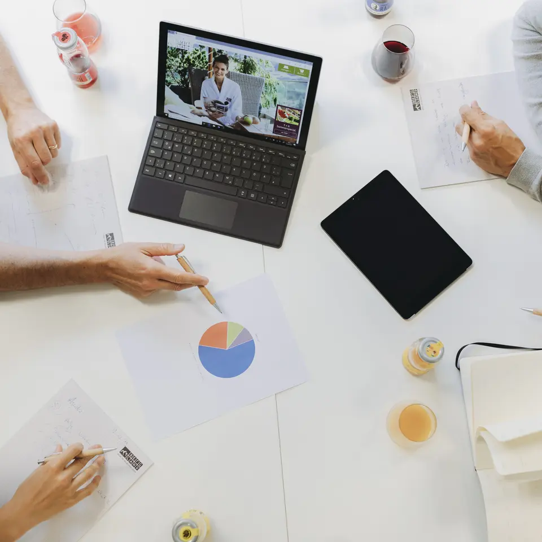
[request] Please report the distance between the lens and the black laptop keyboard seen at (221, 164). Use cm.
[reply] 144.6 cm.
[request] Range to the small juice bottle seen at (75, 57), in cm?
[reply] 145.2 cm.
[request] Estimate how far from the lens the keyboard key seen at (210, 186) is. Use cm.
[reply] 144.5 cm.
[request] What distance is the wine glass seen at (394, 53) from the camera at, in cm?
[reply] 144.4 cm.
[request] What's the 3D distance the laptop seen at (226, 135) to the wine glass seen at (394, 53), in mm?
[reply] 345 mm.
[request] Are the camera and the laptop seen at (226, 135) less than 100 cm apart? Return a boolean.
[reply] False
